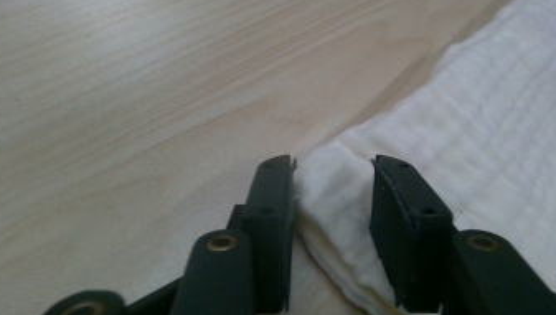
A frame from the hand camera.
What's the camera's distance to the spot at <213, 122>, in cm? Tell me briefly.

Roughly 12.6 cm.

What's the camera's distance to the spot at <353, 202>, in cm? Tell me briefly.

Roughly 9.4 cm.

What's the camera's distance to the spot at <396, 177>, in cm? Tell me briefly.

Roughly 8.4 cm.

